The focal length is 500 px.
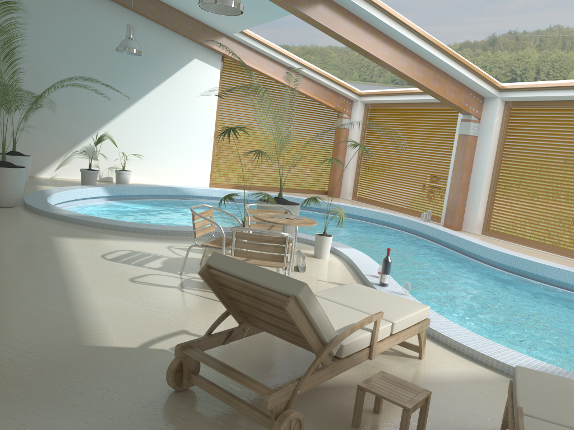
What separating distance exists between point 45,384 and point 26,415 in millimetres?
320

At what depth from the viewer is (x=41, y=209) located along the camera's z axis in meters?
7.66

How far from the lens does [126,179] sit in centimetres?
1231

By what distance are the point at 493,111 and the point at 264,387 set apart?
10.1m

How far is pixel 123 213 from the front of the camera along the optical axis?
1005cm

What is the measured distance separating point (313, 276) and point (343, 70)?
15.9 meters

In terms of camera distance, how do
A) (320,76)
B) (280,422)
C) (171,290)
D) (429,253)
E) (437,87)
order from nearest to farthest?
(280,422), (171,290), (429,253), (437,87), (320,76)

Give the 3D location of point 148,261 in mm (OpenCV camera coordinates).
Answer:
(-1591, 539, 5724)

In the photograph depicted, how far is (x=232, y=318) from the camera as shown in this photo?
425 centimetres

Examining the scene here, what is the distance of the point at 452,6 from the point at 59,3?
13.9 m

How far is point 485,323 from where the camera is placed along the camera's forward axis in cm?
577

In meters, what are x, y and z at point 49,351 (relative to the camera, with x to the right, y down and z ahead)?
(-1.57, 0.90, 3.27)

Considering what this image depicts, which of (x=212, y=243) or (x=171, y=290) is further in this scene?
(x=212, y=243)

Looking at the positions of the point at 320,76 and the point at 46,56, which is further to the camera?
the point at 320,76

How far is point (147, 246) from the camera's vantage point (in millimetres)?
6462

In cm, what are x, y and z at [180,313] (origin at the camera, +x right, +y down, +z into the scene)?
(-91, 84, 424)

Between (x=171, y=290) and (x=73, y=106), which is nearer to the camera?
(x=171, y=290)

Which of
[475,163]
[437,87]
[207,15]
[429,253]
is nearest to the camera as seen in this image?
[429,253]

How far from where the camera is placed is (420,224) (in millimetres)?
11511

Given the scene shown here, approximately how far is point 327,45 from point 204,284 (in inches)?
676

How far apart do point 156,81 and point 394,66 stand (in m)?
6.28

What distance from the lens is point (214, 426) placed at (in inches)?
105

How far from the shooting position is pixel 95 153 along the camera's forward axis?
12.4m
